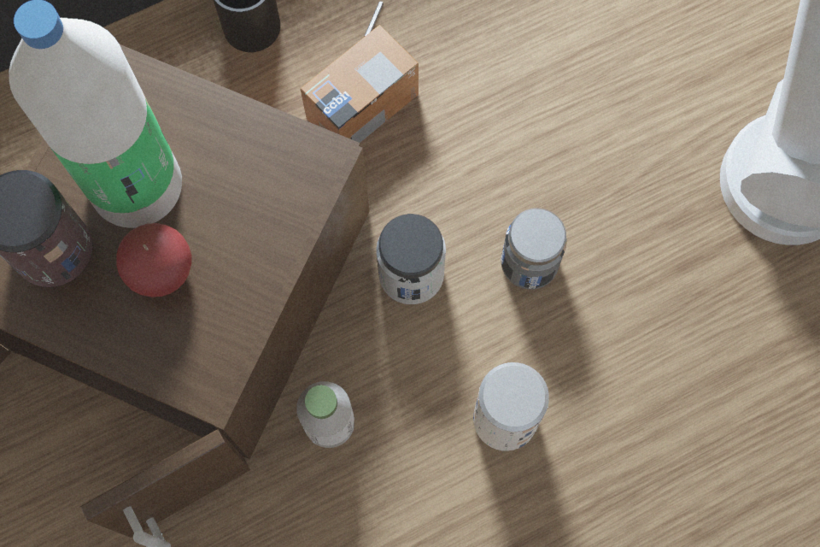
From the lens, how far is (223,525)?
3.963ft

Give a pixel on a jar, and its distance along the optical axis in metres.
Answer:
(533, 249), 1.194 metres

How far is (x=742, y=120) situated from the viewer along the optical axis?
133.7cm

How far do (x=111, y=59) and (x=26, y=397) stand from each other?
487 millimetres

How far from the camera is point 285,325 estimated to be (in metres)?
1.13

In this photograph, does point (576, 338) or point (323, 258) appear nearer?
point (323, 258)

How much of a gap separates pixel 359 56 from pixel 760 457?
0.59 metres

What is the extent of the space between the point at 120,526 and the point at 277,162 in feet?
1.22

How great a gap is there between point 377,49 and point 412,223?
21.2cm

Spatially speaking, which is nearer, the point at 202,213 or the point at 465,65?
the point at 202,213

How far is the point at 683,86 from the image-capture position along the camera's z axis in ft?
4.43

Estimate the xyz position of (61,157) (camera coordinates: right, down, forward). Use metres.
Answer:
(-0.283, -0.094, 0.975)

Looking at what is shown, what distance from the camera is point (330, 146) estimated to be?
1142 millimetres

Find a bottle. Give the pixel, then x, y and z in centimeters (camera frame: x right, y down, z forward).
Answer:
(325, 414), at (-7.9, 13.2, 112.6)

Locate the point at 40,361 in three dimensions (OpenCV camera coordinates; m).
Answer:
(-0.386, 0.091, 1.250)

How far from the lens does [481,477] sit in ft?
4.01

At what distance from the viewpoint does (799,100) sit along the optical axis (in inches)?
42.54

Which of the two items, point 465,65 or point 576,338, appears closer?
point 576,338

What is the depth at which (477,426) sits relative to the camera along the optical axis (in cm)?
120.7
